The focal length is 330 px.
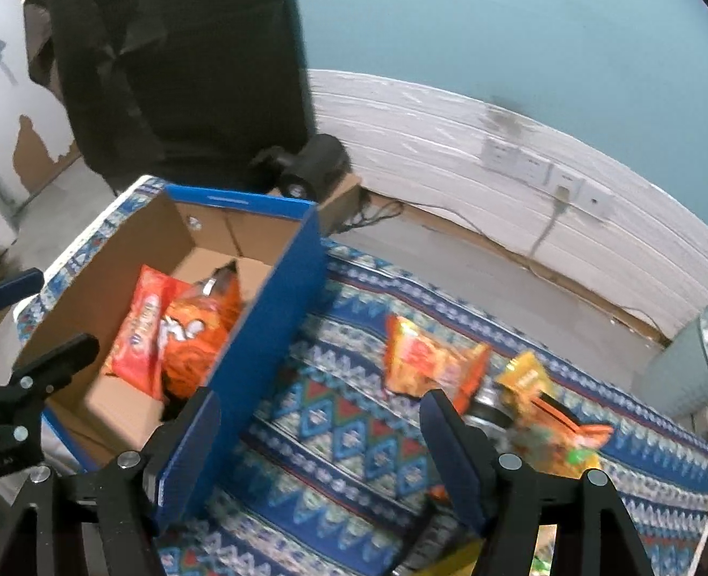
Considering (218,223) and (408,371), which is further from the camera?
(218,223)

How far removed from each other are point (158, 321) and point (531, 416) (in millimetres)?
353

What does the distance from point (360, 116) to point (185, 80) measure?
0.474 meters

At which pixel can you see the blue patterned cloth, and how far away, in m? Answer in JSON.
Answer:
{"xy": [334, 461], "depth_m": 0.264}

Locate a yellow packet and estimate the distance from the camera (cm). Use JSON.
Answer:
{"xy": [532, 381], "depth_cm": 24.9}

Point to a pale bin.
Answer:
[699, 360]

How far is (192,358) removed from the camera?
26.3 centimetres

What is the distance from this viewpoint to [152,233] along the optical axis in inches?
14.57

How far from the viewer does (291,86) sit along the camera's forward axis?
2.511 ft

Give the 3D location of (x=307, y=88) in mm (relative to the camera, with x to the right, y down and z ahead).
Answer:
(-117, -576, 828)

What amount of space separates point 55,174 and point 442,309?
262.0 centimetres

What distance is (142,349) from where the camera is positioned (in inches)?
11.71

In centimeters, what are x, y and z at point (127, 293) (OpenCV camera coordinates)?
(-28.3, 0.3, 34.7)

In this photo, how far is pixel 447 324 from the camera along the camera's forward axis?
1.111 ft

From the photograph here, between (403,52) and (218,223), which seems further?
(403,52)

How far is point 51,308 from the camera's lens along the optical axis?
0.796 feet

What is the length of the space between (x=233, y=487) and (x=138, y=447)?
0.120m

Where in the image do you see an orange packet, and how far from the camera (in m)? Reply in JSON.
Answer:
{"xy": [418, 360], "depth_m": 0.268}

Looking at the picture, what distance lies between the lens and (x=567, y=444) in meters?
0.170

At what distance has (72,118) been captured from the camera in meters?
0.482

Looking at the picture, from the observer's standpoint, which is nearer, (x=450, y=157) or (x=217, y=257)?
(x=217, y=257)
